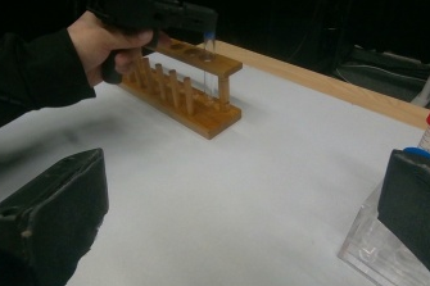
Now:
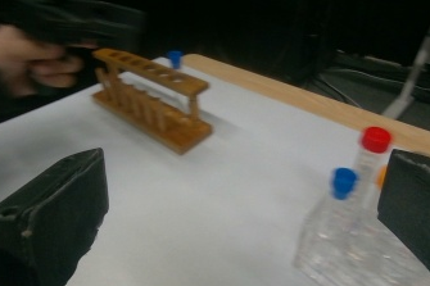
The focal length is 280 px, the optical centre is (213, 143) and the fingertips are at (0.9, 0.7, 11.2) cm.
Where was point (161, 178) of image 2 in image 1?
[189, 163]
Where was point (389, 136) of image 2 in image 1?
out of view
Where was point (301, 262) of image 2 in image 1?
[346, 253]
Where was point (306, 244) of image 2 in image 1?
[357, 233]
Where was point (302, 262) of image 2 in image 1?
[348, 253]
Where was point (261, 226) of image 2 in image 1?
[300, 214]
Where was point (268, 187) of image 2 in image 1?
[305, 175]
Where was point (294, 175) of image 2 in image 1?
[332, 163]
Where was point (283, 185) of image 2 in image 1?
[320, 173]
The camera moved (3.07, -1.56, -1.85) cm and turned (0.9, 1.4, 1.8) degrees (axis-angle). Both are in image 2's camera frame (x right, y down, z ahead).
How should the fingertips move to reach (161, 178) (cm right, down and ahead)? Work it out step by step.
In image 1: (189, 163)
Lens distortion: small
Without the rotation = (189, 163) rotated by (-0.9, -1.4, -1.8) degrees = (183, 168)
Disparity in x = 183 − 161 = 22 px
Pixels from centre = 183 − 213 = -30 px
Depth = (focal length × move right − pixels from centre × move ahead) ÷ disparity = (280 × 3.07 − (-30) × (-1.85)) ÷ 22 = (859.6 − 55.5) ÷ 22 = 804.1 ÷ 22 = 36.6 cm
Right of the camera ≈ -6.9 cm
Down from the camera ≈ 4.7 cm
Offset = (right, down, depth) − fingertips = (-6.9, 4.7, 36.6) − (0.9, 0.7, 11.2) = (-7.8, 4.0, 25.4) cm
Would the fingertips close on that exact spot? no
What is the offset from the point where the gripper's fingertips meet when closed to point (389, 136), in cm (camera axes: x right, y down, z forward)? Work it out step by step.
In image 1: out of view, so can't triangulate
Estimated depth ≈ 20.3 cm
Right of the camera = (x − centre x) × depth ÷ focal length = (389 − 213) × 20.3 ÷ 280 = 12.8 cm
Down from the camera = (y − centre y) × depth ÷ focal length = (136 − 143) × 20.3 ÷ 280 = -0.5 cm
Offset = (right, down, depth) − fingertips = (12.8, -0.5, 20.3) − (0.9, 0.7, 11.2) = (11.9, -1.2, 9.1) cm
Would the fingertips close on that exact spot? no
